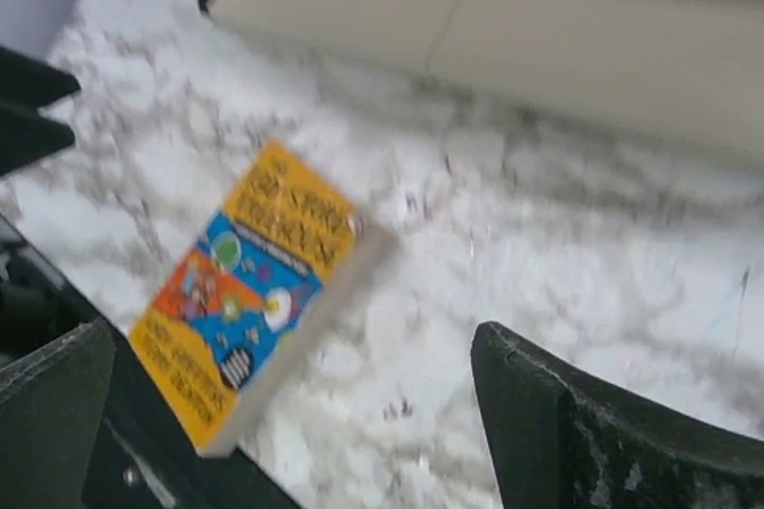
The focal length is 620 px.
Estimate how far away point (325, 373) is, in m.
0.421
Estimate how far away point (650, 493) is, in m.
0.070
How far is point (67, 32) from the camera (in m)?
0.710
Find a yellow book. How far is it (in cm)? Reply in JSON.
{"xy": [230, 322], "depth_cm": 44.4}
